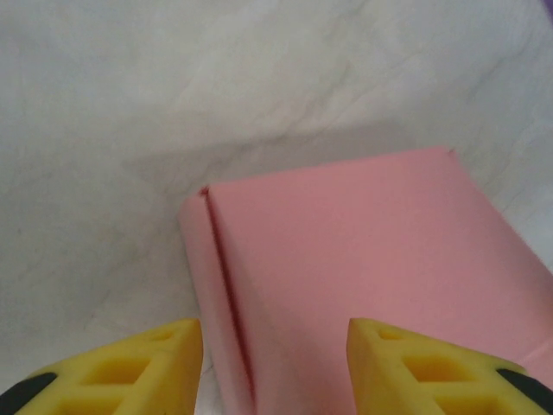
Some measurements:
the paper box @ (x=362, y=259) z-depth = 138 millimeters
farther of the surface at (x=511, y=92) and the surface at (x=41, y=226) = the surface at (x=511, y=92)
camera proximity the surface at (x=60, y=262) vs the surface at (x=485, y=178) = the surface at (x=60, y=262)
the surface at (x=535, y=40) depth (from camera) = 347 millimeters
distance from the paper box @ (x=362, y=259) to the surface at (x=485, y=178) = 191 millimeters
